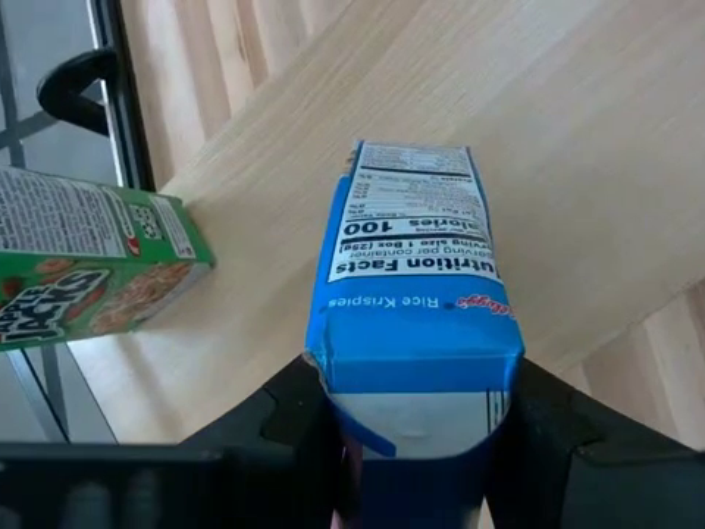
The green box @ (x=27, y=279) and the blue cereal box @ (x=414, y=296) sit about 5.8 inches from each other.
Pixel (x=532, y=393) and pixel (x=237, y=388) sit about 7.6 inches from each other.
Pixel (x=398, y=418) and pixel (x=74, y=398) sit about 10.6 inches from each other.
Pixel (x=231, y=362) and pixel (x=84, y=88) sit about 14.7 inches from each other.
